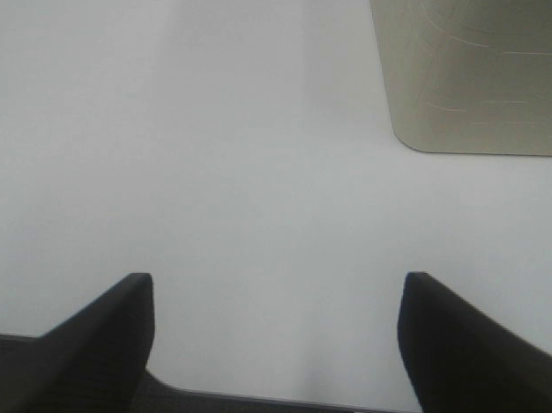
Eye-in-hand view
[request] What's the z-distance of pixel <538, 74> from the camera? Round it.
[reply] 32 cm
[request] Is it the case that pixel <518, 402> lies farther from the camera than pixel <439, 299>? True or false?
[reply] false
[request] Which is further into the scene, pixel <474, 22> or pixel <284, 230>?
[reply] pixel <284, 230>
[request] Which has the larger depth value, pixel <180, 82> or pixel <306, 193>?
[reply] pixel <180, 82>
